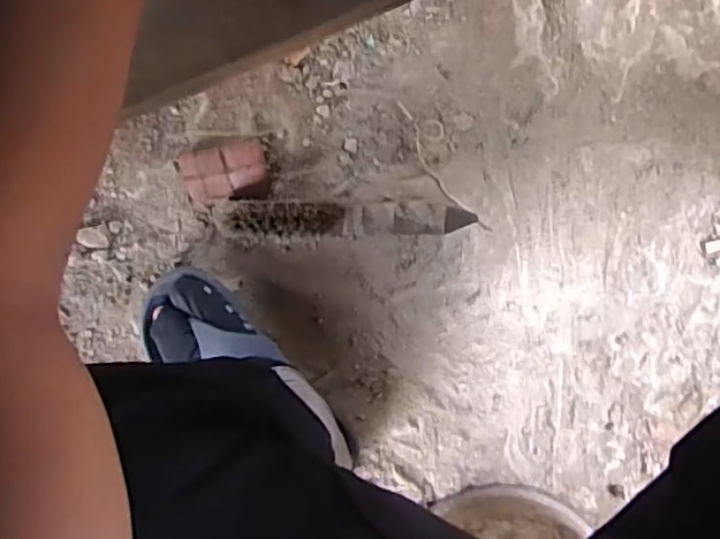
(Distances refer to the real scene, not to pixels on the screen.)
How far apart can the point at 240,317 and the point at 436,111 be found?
269 millimetres

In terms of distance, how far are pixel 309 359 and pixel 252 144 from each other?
0.720ft

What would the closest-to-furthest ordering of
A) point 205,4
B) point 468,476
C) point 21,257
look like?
point 21,257 < point 205,4 < point 468,476

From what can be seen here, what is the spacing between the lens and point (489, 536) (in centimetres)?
58.9

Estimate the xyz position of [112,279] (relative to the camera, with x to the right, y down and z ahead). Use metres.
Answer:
(-0.244, 0.009, 0.644)

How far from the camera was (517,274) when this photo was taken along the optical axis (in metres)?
0.648

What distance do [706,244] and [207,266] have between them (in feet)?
1.599

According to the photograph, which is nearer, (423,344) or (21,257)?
(21,257)

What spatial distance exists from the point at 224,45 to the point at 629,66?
0.405 m

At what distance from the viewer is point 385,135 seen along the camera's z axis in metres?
0.629

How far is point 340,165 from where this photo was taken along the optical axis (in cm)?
62.8

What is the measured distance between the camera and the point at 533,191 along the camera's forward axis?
0.635m

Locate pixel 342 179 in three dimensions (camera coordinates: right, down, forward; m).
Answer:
(-0.017, -0.088, 0.629)

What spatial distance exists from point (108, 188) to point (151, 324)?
140 millimetres

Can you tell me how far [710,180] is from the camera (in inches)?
24.60

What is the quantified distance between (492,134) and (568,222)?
4.51 inches

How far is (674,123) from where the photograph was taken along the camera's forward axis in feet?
2.026

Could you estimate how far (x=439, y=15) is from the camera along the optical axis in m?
0.598

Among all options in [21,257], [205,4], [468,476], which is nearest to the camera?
[21,257]

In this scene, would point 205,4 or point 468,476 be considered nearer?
point 205,4

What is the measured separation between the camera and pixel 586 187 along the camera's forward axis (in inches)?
24.86

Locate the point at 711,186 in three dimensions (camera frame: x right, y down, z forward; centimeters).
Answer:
(33.5, -8.0, 62.6)

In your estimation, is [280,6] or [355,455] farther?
[355,455]
